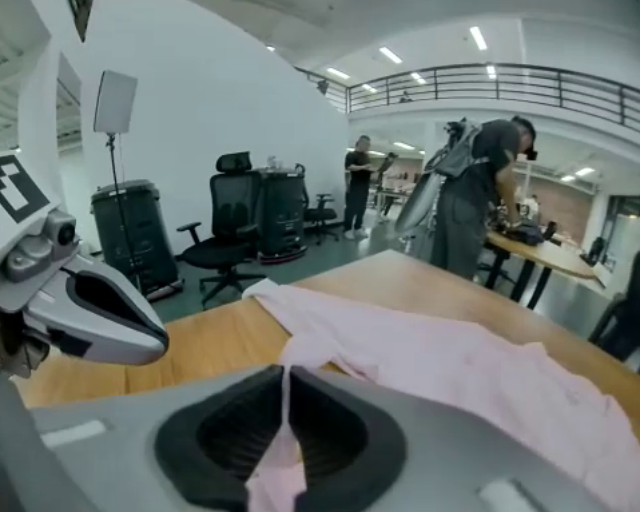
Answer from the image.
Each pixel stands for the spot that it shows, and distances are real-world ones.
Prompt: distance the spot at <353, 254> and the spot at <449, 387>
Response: 261.1 cm

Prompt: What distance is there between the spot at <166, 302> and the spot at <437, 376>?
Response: 196.6 cm

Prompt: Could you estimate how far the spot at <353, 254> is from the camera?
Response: 279.5 cm

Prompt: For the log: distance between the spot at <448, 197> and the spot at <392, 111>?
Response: 463.3 cm

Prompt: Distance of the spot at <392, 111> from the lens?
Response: 434.4 cm

